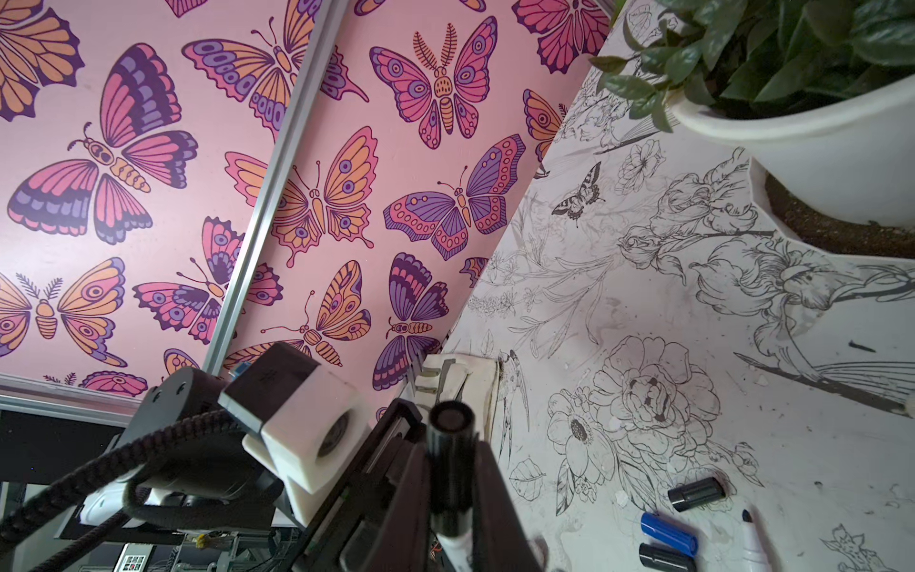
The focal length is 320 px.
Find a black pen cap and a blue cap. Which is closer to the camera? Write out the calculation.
Black pen cap: at (449, 434), depth ≈ 7.7 cm
Blue cap: at (662, 531), depth ≈ 24.2 cm
Depths: 7.7 < 24.2
Closer to the camera: black pen cap
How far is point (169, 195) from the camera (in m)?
0.511
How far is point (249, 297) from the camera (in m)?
0.604
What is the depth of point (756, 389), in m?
0.231
